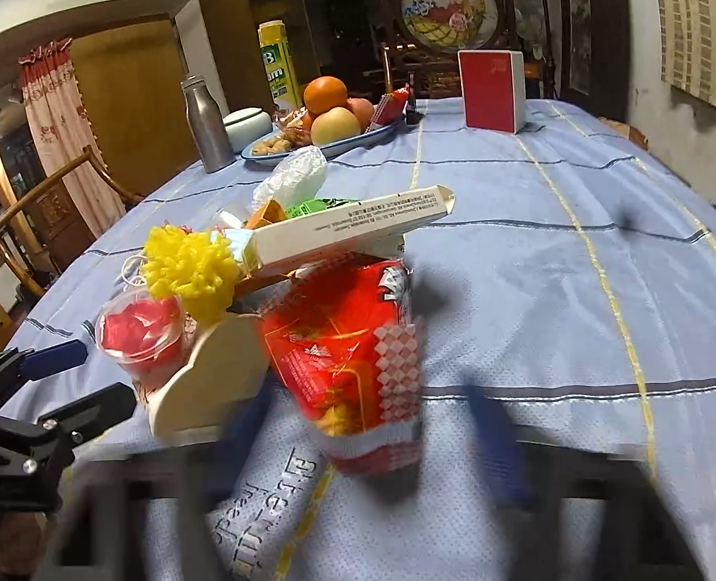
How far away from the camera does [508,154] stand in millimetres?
381

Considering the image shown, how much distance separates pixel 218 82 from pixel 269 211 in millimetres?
2637

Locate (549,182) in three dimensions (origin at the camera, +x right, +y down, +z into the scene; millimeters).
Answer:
(211, -120, 303)

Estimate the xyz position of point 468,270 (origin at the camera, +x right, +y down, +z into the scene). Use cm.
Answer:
(7.7, -1.4, 22.1)

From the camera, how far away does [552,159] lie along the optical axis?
0.353m

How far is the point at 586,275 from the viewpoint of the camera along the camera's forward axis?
0.191 metres

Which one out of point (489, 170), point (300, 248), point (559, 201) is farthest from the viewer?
point (489, 170)

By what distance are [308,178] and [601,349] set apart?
0.749 ft

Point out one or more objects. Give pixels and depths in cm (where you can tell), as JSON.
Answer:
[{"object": "flat box", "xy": [346, 229], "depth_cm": 14.0}, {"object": "wooden chair", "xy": [41, 184]}, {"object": "red snack bag", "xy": [346, 352], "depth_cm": 9.0}, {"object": "white paper bag", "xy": [291, 178], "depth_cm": 23.1}]

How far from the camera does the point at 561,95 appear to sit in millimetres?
1545

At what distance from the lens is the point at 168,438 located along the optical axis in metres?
0.128

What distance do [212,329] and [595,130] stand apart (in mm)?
642

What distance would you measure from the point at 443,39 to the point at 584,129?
31.9 cm

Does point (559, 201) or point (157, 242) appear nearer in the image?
point (157, 242)

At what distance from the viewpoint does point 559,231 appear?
0.234 metres

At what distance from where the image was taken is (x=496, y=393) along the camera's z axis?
147mm

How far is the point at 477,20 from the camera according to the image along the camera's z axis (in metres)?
0.438

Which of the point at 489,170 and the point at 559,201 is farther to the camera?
the point at 489,170
